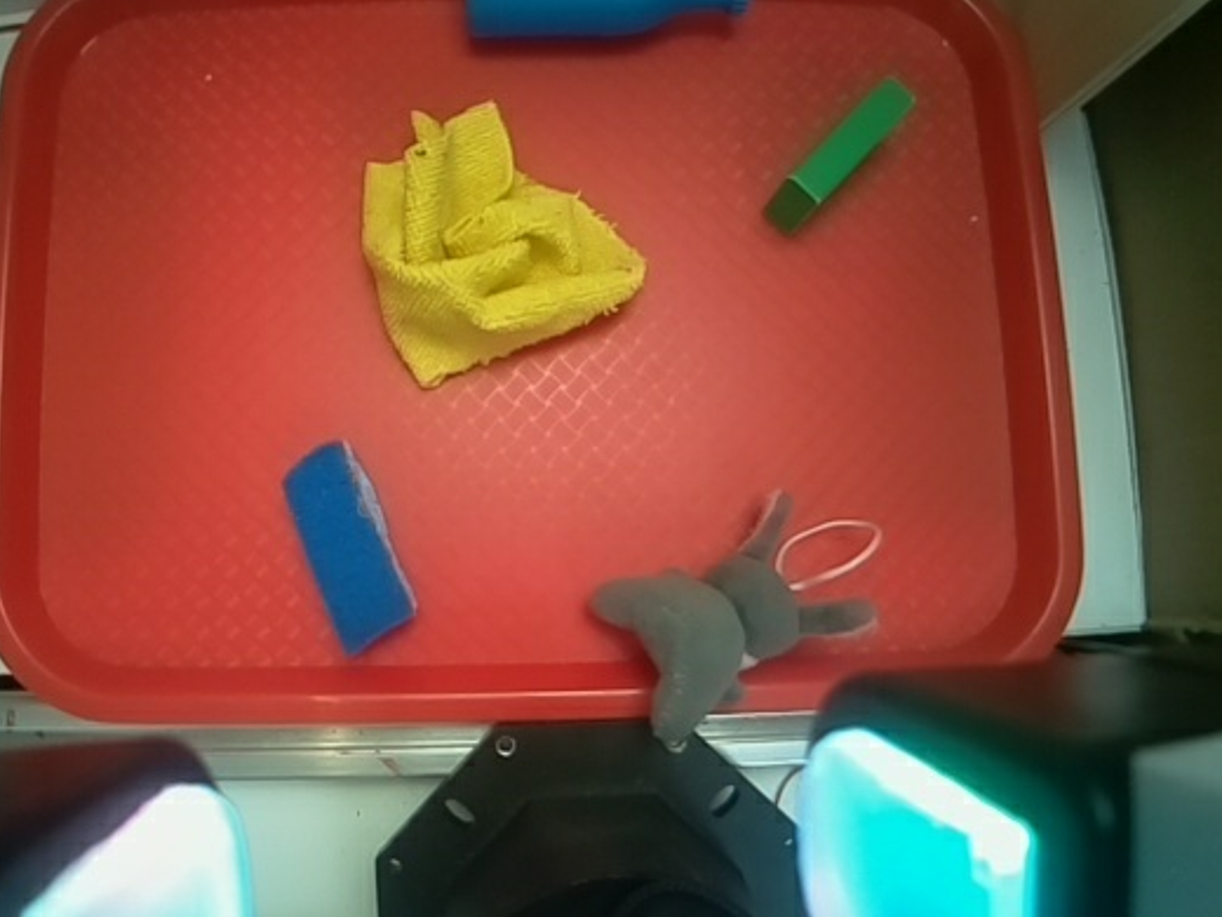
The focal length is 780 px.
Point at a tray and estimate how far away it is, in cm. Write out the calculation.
Pixel: (170, 292)
Edges: (523, 48), (530, 718)
Size in the image = sqrt((530 - 523)^2 + (718 - 48)^2) = 670 px
Real size: about 26.0 cm
Depth = focal length * real size / size in the image = 780 * 26.0 / 670 = 30.3 cm
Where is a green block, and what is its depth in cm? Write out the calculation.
Pixel: (842, 154)
Edges: (774, 225), (903, 88)
Size in the image = sqrt((903 - 774)^2 + (225 - 88)^2) = 188 px
Real size: about 6.9 cm
Depth = focal length * real size / size in the image = 780 * 6.9 / 188 = 28.6 cm
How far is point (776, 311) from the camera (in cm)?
29.8
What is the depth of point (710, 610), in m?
0.255
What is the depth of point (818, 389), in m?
0.297
